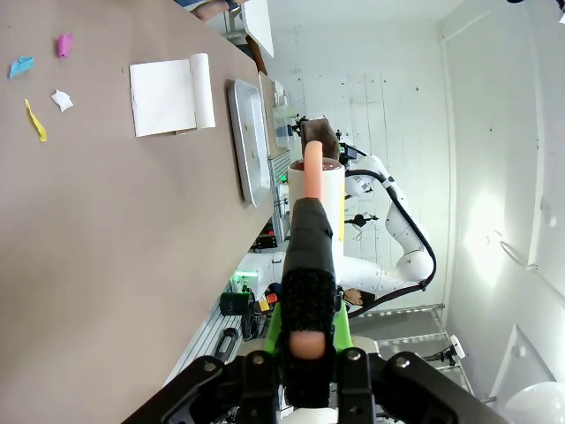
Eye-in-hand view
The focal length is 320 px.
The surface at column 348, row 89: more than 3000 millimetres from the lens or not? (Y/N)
Y
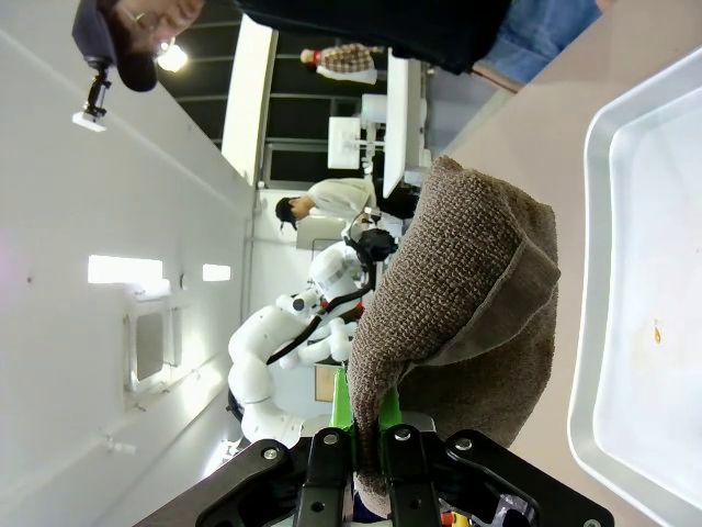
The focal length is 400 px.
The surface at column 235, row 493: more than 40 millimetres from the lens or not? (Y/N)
Y
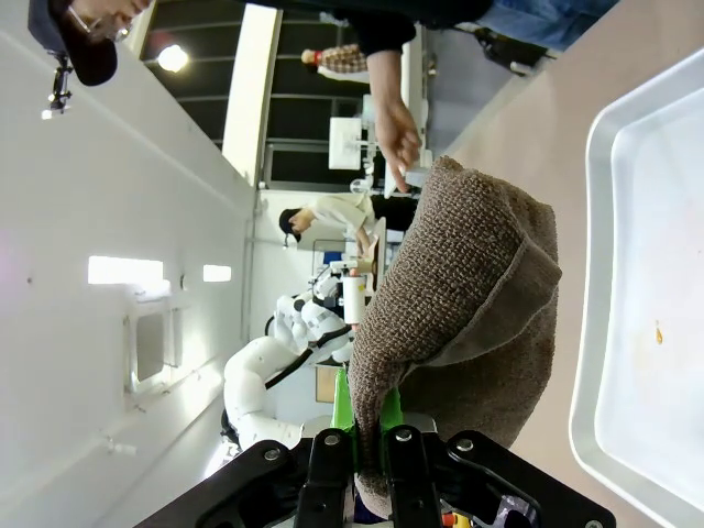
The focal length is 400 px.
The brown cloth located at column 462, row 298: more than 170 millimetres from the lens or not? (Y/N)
N
